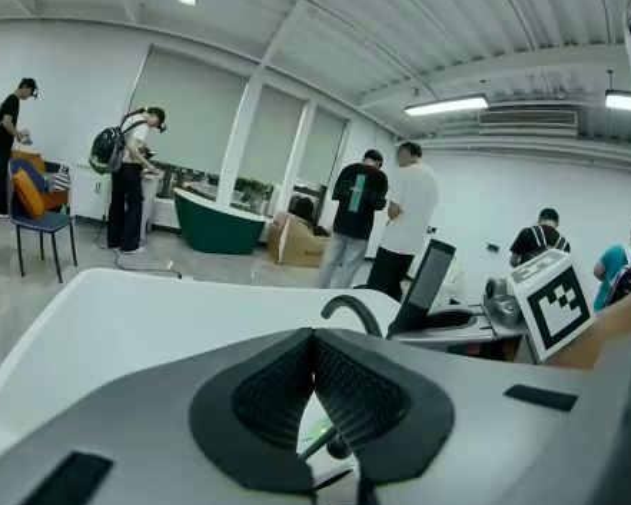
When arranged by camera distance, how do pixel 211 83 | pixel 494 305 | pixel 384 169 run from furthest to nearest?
pixel 384 169 > pixel 211 83 > pixel 494 305

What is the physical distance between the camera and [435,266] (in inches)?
7.21

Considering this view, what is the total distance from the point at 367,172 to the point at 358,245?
61.0 cm

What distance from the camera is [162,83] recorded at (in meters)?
1.950

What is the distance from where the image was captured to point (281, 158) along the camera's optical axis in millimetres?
3075

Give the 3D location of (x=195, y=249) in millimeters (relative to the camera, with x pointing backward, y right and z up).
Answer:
(-2386, -1436, 9)

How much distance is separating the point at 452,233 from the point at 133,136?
13.764 feet

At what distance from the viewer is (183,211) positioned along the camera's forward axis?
2.144 m

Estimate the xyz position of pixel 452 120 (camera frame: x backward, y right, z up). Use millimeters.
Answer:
(-2732, 2228, 2039)

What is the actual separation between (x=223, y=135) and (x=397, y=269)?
110.51 inches

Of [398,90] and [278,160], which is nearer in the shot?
[398,90]

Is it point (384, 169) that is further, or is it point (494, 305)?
point (384, 169)

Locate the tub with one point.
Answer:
(108, 331)

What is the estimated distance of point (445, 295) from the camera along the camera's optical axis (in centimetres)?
263.9

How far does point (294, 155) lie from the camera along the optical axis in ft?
10.067

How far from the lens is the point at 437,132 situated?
3237 mm

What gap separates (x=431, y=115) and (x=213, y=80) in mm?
3349

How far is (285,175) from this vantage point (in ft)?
10.463
